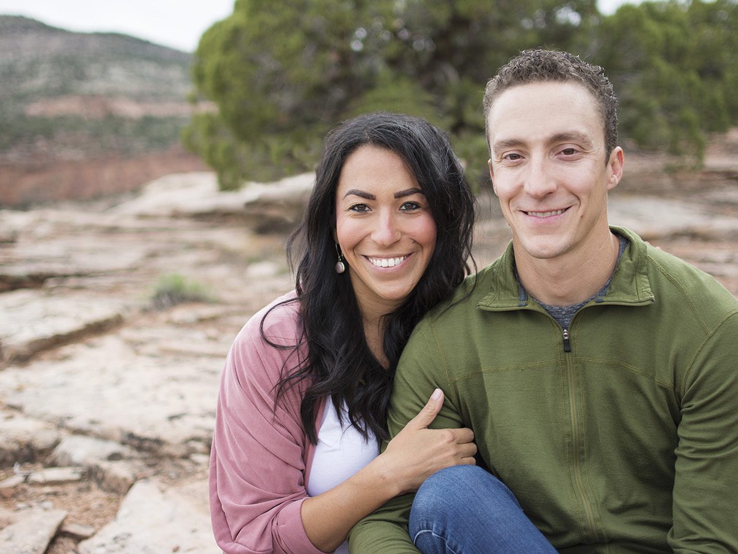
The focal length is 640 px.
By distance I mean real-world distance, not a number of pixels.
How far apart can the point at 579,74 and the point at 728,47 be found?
38.2 ft

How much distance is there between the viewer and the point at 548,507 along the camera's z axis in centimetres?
181

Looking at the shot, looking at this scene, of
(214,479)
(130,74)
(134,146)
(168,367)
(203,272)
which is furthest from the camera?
(130,74)

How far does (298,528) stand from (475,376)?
0.68 metres

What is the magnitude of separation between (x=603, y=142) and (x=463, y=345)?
71 centimetres

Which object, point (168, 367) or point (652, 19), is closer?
point (168, 367)

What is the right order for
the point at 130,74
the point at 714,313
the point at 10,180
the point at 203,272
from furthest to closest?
the point at 130,74, the point at 10,180, the point at 203,272, the point at 714,313

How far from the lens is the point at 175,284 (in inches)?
256

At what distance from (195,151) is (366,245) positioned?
9.45m

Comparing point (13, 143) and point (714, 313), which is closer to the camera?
point (714, 313)

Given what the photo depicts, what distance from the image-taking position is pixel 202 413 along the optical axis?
383 cm

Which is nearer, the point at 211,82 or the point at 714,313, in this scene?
the point at 714,313

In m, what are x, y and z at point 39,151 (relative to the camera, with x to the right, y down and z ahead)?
(-11.66, -4.44, 22.65)

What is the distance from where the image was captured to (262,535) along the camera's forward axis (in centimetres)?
189

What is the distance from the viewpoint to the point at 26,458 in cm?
345

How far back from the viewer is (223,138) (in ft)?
31.6

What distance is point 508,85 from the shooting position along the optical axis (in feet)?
6.14

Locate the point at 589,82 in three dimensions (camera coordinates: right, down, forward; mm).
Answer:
(621, -547, 1821)

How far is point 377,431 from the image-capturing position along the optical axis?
2.04 m

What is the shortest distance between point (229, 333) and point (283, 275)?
2121 mm

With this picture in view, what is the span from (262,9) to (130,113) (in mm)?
22261

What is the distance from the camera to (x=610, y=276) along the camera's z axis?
6.03 feet

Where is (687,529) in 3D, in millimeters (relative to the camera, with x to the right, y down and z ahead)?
(801, 633, 1624)
